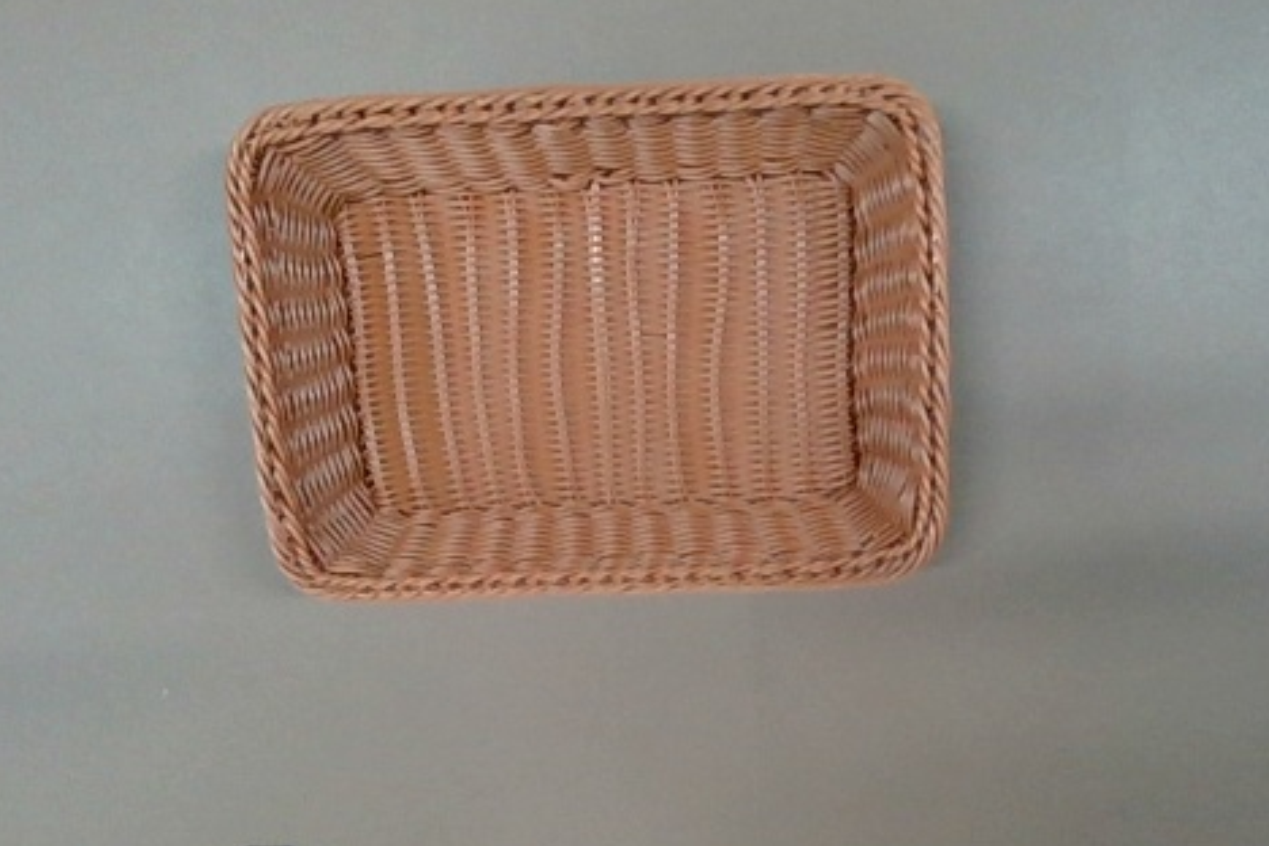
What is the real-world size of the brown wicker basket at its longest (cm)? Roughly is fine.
34 cm
